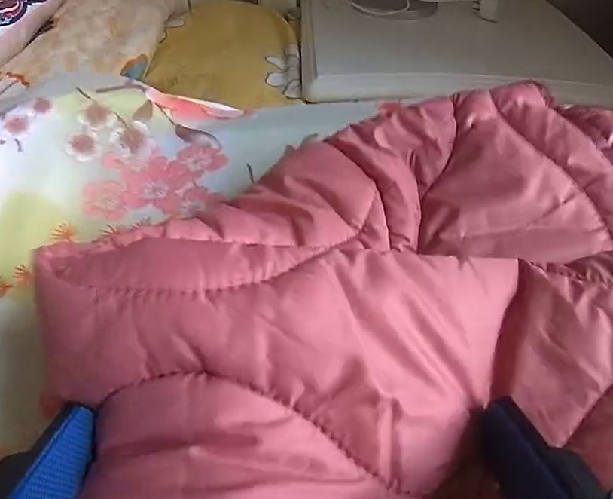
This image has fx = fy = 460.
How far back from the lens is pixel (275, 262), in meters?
Approx. 0.108 m.
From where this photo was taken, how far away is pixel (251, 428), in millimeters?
Approx. 88 mm.
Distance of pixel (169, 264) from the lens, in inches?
Approx. 4.2 in.
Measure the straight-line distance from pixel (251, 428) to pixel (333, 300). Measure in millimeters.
Approx. 32 mm.
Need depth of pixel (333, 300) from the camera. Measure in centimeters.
Approx. 10.1 cm.
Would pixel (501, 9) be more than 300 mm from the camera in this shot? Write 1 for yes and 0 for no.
1
